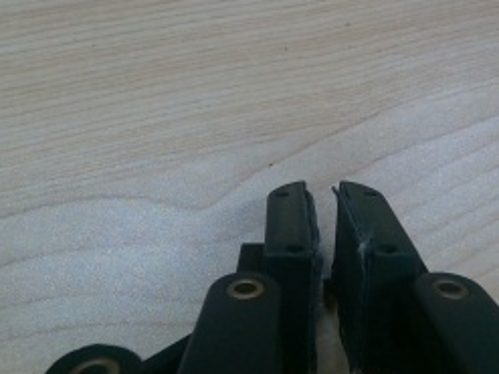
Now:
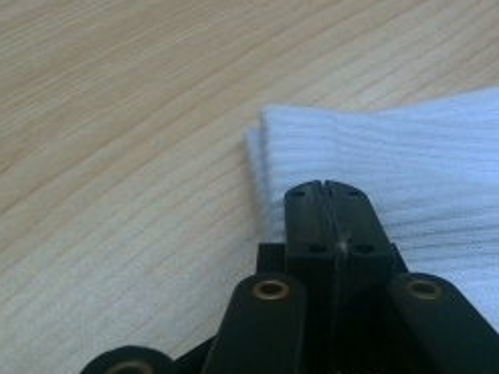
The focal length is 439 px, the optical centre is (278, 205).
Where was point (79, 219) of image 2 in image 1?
[461, 192]
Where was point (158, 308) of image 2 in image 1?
out of view
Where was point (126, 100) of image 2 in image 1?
out of view
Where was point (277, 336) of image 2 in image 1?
on the gripper
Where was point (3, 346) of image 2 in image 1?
hidden
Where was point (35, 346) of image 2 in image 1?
hidden
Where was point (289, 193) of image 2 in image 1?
on the gripper
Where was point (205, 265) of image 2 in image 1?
out of view
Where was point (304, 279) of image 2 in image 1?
on the gripper
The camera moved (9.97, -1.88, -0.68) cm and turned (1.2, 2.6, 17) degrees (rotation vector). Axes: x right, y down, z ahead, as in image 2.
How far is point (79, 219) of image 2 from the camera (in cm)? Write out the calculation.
In image 1: (461, 192)
Lens distortion: small
With the camera's turn undone = (461, 192) rotated by (-1.2, -2.6, -17) degrees = (428, 152)
Parallax in x = 428 - 79 = 349 px
Pixels from centre = 428 - 278 = 150 px
Depth = (focal length * move right - pixels from centre * move ahead) / parallax = (439 * 9.97 - 150 * (-0.68)) / 349 = (4376.83 - (-102)) / 349 = 4478.83 / 349 = 12.8 cm
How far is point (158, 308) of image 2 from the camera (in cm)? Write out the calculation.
In image 1: out of view, so can't triangulate
Estimated depth: about 11.5 cm
